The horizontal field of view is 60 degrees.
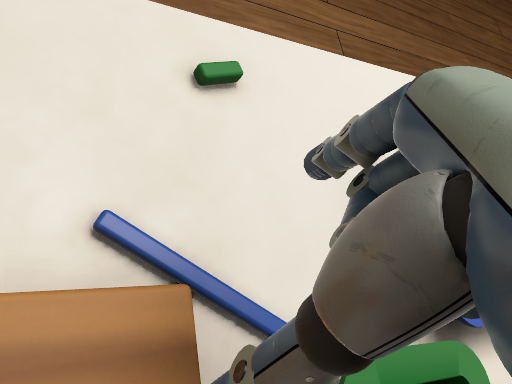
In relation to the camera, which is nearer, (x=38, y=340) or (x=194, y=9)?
(x=38, y=340)

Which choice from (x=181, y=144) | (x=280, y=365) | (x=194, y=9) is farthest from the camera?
(x=194, y=9)

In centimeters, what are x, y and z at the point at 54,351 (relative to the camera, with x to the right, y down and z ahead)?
(-5.7, 4.5, 12.6)

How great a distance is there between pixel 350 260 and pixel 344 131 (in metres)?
0.075

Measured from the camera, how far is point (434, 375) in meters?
0.260

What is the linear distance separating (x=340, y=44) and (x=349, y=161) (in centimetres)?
177.4

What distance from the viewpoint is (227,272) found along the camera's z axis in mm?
248

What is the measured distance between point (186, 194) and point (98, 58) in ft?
0.310

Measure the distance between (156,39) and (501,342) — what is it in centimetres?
27.3

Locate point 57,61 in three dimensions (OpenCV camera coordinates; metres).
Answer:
(-0.108, -0.071, 0.243)

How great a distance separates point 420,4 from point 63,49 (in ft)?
8.228

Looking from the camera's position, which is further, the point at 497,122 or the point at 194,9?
the point at 194,9

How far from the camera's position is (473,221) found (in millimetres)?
66

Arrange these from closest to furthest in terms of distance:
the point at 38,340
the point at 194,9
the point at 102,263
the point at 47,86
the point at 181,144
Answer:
1. the point at 38,340
2. the point at 102,263
3. the point at 47,86
4. the point at 181,144
5. the point at 194,9

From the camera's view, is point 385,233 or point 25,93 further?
point 25,93

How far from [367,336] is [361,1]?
2195 millimetres

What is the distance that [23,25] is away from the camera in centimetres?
24.1

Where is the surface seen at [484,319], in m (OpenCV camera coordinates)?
(0.034, 0.019, 0.066)

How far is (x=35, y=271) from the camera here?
19.7 cm

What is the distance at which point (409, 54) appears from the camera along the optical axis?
2.079 metres

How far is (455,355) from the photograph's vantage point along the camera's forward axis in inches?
10.87

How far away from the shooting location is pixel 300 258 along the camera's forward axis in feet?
0.917

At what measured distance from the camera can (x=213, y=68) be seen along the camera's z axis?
28.7cm
